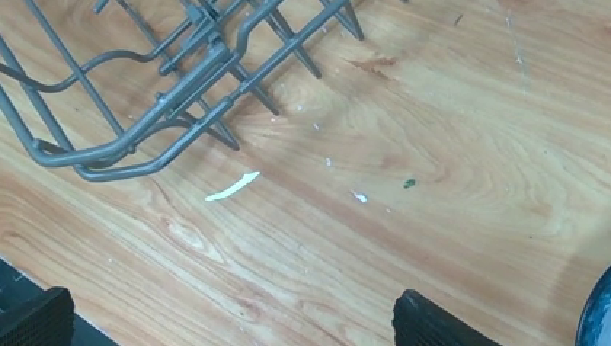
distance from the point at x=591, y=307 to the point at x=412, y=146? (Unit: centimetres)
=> I get 12.0 cm.
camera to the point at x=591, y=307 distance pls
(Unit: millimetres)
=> That's 235 mm.
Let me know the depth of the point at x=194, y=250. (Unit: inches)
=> Approximately 13.5 in.
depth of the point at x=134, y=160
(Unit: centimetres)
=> I'd estimate 36.6 cm.
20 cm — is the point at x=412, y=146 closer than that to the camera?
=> no
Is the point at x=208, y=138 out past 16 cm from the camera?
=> yes
